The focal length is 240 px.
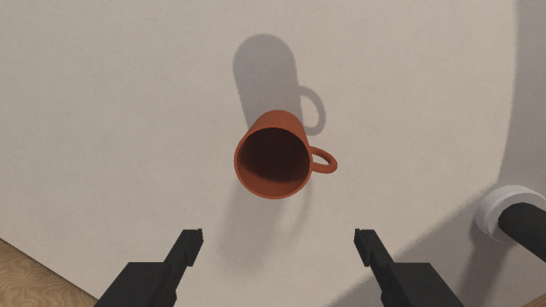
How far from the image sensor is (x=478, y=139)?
13.04 inches

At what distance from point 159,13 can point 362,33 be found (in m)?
0.26

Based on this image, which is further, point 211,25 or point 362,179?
point 362,179

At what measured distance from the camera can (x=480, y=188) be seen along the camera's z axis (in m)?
0.35

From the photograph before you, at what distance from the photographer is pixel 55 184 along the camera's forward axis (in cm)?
39.6

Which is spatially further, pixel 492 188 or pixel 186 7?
pixel 492 188

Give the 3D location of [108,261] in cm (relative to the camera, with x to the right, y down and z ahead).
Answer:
(-30.2, 19.8, 43.8)

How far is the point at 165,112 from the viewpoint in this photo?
1.143ft

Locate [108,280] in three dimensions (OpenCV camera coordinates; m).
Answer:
(-0.311, 0.240, 0.451)

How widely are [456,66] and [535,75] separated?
0.10 meters

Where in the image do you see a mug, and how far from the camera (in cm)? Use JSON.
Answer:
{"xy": [278, 156], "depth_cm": 35.3}

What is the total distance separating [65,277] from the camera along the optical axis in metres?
0.46

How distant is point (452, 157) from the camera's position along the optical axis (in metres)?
0.34

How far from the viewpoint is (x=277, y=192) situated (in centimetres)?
25.9

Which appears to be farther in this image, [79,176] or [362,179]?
[79,176]

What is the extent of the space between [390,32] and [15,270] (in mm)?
726

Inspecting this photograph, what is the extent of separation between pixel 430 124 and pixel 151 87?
15.66 inches

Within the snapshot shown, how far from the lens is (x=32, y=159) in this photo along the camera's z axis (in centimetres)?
38.4
